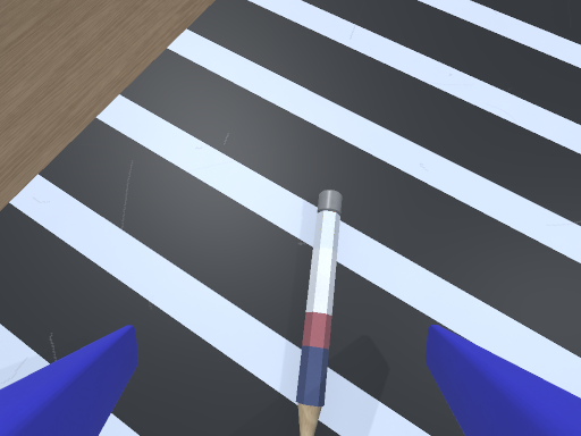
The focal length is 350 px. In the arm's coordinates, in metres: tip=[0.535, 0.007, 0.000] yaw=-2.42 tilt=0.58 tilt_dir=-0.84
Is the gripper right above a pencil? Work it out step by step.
Pencil: at (319, 313)
Where the gripper would land: (283, 344)
Gap right in the picture ≈ 0.014 m
Gap up in the picture ≈ 0.012 m
Picture right, in the arm's axes = (cos(yaw), sin(yaw)) = (cos(-2.42), sin(-2.42)) = (-0.751, -0.661)
Picture up, in the arm's axes = (-sin(yaw), cos(yaw)) = (0.661, -0.751)
Move = gap right × picture right + gap up × picture up = 0.014 × (-0.751, -0.661) + 0.012 × (0.661, -0.751) = (-0.003, -0.018) m
Goal = tip + move = (0.535, 0.007) + (-0.003, -0.018) = (0.532, -0.011) m
Distance to move = √((-0.003)² + (-0.018)²) = 0.018 m
Lined up (within 0.02 m)? 0.018 < 0.02, so yes
